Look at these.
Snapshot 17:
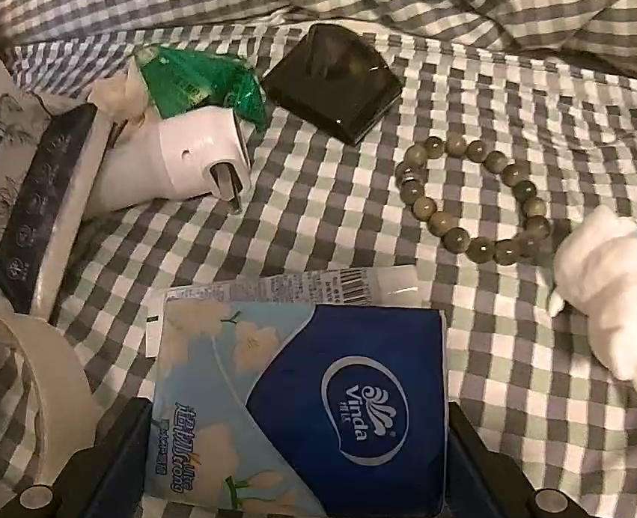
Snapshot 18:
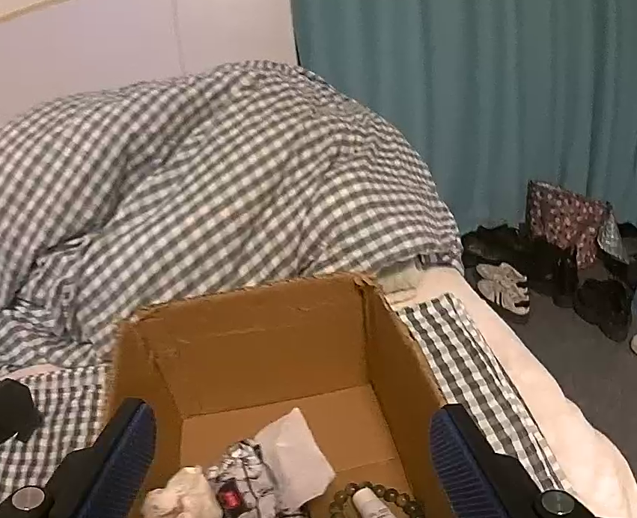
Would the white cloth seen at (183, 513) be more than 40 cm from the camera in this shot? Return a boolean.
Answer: False
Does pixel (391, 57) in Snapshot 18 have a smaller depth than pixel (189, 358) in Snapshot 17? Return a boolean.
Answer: False
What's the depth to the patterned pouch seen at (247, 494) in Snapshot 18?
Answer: 30.8 cm
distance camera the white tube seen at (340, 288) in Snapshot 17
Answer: 18.0 cm
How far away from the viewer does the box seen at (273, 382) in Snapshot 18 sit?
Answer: 45.2 cm
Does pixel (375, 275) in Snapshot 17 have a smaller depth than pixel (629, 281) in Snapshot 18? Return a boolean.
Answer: True
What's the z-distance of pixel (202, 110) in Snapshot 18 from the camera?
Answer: 59.7 cm
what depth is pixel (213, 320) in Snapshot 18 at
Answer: 40.6 cm
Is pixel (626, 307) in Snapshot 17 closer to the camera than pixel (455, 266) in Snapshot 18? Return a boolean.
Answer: True
